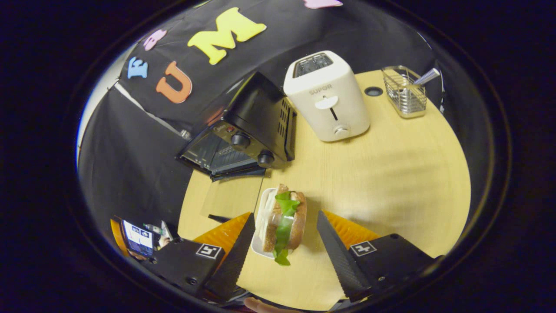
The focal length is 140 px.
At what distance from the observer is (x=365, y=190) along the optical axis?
20.7cm

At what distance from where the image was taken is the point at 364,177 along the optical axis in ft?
0.728

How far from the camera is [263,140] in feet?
0.831

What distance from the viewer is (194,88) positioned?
0.603 meters

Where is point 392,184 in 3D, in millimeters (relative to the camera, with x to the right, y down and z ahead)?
(197, 49, 180)

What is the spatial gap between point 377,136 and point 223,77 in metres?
0.719

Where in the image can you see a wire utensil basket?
[403,91]

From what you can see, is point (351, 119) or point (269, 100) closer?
point (351, 119)

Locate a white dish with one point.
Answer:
[260,226]

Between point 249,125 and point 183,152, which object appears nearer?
point 249,125

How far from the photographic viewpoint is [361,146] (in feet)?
0.855

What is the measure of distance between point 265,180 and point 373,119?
335mm

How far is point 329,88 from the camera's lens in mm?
180

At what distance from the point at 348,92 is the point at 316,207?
0.786 feet

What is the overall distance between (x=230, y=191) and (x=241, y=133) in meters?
0.304

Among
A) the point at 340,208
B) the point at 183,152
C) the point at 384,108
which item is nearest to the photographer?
the point at 340,208

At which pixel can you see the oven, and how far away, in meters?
(249, 125), 0.233 meters

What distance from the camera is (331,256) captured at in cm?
8.3

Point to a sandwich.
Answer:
(284,220)

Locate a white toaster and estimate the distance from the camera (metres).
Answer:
(328,98), 0.198 metres

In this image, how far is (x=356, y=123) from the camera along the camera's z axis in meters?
0.241

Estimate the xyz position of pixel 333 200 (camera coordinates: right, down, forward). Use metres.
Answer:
(0.099, 0.086, 0.234)
